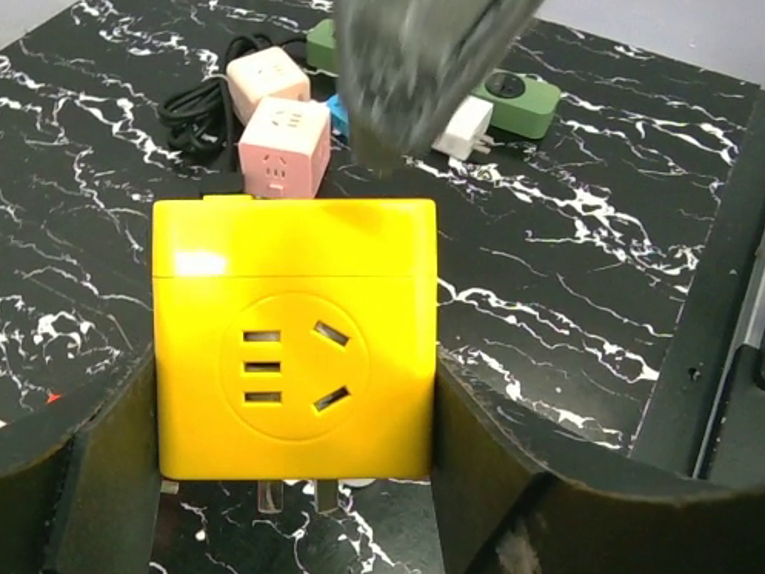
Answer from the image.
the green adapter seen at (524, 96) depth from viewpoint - 54cm
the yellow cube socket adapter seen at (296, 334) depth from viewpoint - 12cm
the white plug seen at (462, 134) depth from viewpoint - 51cm
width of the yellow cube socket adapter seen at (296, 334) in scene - 6cm
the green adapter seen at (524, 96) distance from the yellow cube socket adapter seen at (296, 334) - 49cm
